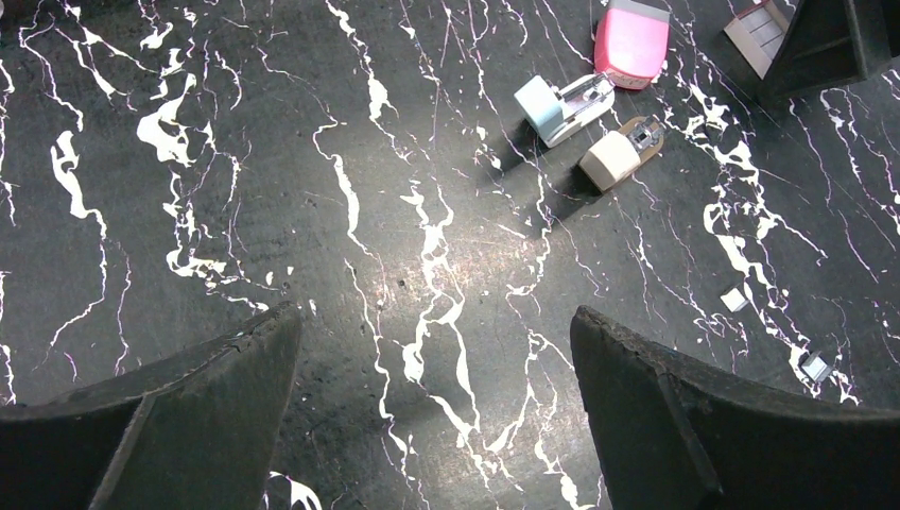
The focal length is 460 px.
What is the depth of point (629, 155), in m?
0.218
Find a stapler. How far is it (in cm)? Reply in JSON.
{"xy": [613, 167], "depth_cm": 21.9}
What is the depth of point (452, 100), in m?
0.292
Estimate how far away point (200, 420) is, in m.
0.087
